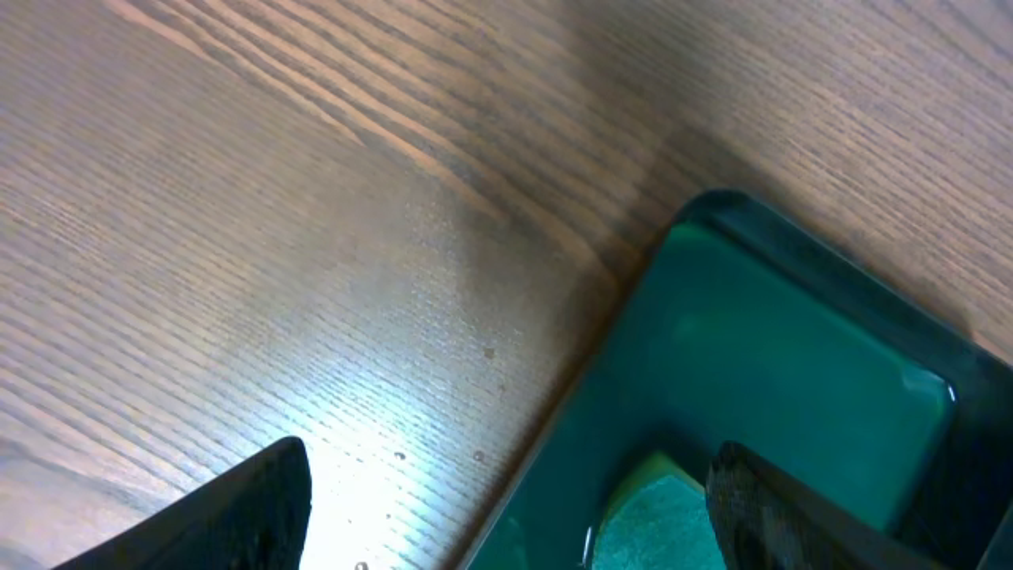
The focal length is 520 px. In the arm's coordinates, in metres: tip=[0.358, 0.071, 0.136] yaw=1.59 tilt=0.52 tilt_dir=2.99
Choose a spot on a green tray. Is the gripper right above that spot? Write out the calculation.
Green tray: pixel (768, 353)
Going straight down, the gripper lands at: (475, 375)
Gap right in the image ≈ 0.142 m
Gap up in the image ≈ 0.010 m
Image right, in the arm's axes = (cos(yaw), sin(yaw)) = (cos(1.59), sin(1.59)) = (-0.019, 1.000)
Image up, in the arm's axes = (-sin(yaw), cos(yaw)) = (-1.000, -0.019)
Move = gap right × image right + gap up × image up = 0.142 × (-0.019, 1.000) + 0.010 × (-1.000, -0.019) = (-0.013, 0.142) m
Goal = tip + move = (0.358, 0.071) + (-0.013, 0.142) = (0.345, 0.213) m
Length of the move = √((-0.013)² + 0.142²) = 0.143 m
Lined up (within 0.02 m)? 0.143 ≥ 0.02, so no
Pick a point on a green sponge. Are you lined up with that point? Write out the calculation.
Green sponge: pixel (656, 532)
Going straight down, the gripper lands at: (475, 375)
Gap right in the image ≈ 0.076 m
Gap up in the image ≈ -0.063 m
Image right, in the arm's axes = (cos(yaw), sin(yaw)) = (cos(1.59), sin(1.59)) = (-0.019, 1.000)
Image up, in the arm's axes = (-sin(yaw), cos(yaw)) = (-1.000, -0.019)
Move = gap right × image right + gap up × image up = 0.076 × (-0.019, 1.000) + (-0.063) × (-1.000, -0.019) = (0.062, 0.077) m
Goal = tip + move = (0.358, 0.071) + (0.062, 0.077) = (0.420, 0.148) m
Length of the move = √(0.062² + 0.077²) = 0.099 m
Lined up (within 0.02 m)? 0.099 ≥ 0.02, so no
